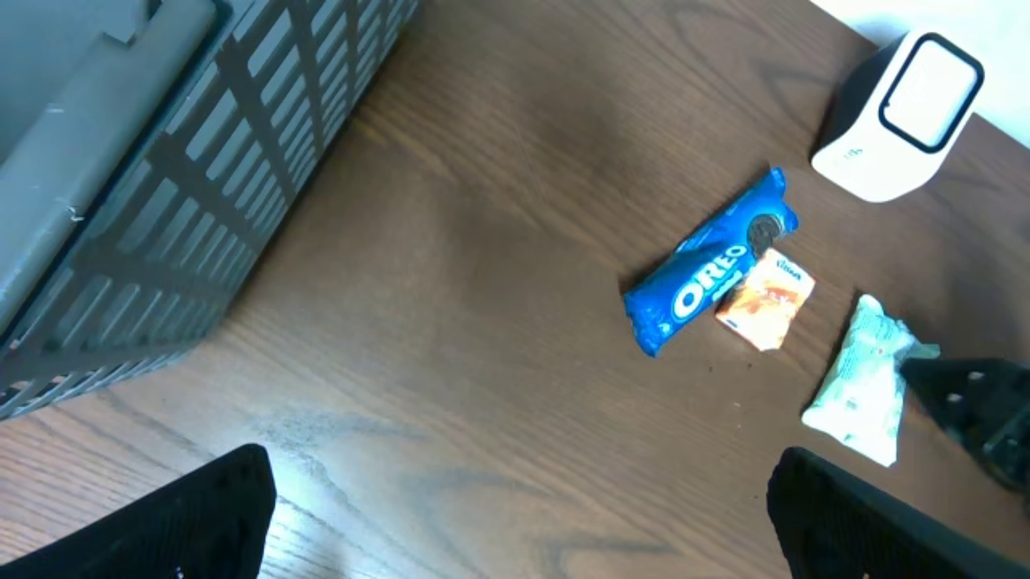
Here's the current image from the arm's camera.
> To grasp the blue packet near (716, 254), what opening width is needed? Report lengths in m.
0.056 metres
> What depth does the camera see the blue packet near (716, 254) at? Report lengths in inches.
16.3 inches
